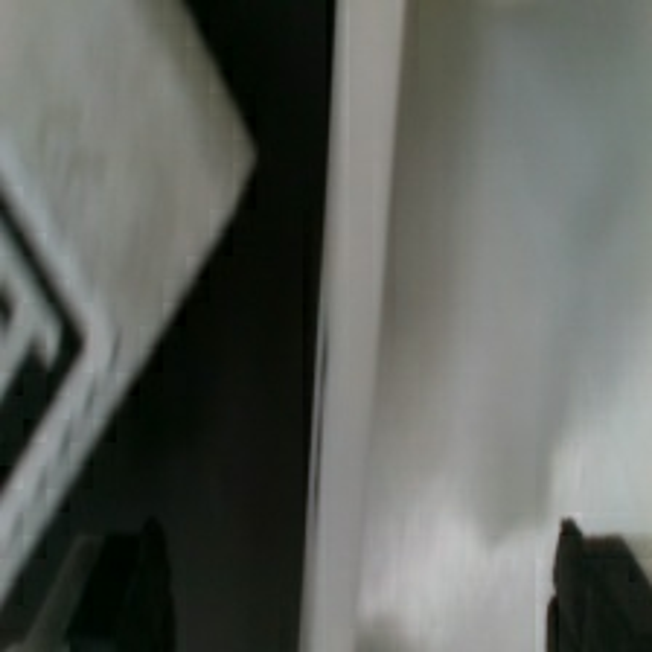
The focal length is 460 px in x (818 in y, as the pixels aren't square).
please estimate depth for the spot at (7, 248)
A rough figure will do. 2in
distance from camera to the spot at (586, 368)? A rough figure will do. 4in
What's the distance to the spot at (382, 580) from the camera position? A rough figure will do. 4in
